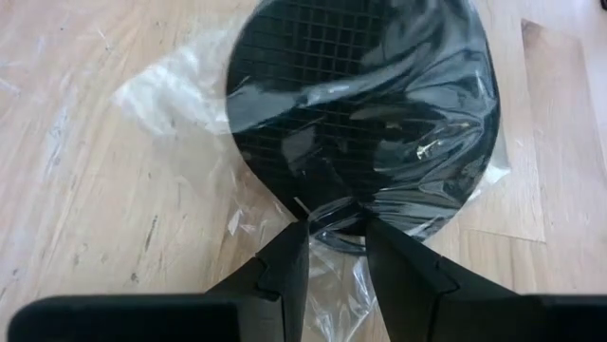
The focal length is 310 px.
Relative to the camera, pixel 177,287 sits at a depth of three inches.
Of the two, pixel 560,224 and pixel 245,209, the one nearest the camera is pixel 245,209.
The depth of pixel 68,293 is three inches.
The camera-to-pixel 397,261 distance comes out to three inches.
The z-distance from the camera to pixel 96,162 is three inches.
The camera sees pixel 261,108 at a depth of four inches.
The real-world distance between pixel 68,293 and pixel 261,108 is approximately three inches.
